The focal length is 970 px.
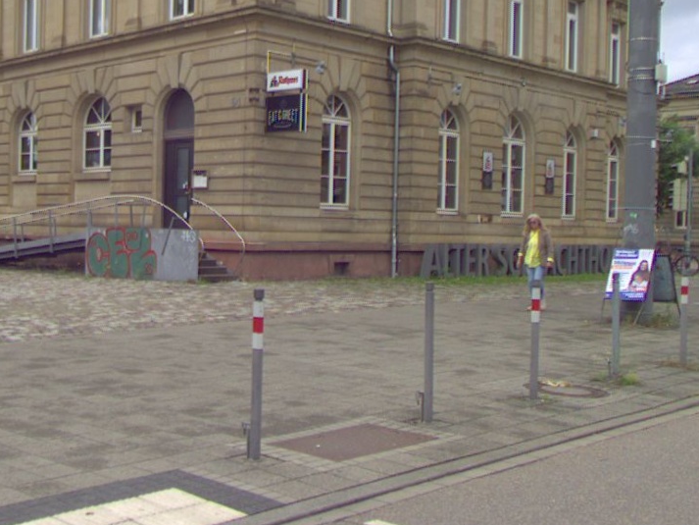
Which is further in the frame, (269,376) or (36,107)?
(36,107)

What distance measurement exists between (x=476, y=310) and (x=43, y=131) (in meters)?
14.7

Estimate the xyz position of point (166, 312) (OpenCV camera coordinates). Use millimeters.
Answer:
(-2846, 764, 15019)

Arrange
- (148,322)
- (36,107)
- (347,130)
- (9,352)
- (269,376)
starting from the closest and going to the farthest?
1. (269,376)
2. (9,352)
3. (148,322)
4. (347,130)
5. (36,107)

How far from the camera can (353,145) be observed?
80.7 feet

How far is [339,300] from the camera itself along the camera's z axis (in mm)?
17901

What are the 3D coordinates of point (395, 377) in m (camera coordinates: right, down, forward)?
(0.42, 1.10, 10.12)

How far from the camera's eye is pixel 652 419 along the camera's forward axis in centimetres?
901

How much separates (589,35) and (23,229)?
60.4ft

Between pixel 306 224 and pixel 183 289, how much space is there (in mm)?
5020

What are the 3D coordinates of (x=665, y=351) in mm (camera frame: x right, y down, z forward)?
(3789, 1061, 13347)

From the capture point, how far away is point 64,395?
27.1 ft

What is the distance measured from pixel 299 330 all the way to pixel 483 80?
15.7m

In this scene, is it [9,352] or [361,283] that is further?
[361,283]

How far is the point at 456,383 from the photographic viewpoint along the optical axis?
10.0m

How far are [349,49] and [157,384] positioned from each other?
1609cm

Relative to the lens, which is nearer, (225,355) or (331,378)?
(331,378)

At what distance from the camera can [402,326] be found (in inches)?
581

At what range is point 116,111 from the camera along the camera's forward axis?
24413mm

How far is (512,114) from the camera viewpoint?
1136 inches

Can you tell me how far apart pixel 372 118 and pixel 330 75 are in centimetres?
181

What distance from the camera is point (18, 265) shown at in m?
26.0

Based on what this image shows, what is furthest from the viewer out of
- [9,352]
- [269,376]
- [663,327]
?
[663,327]
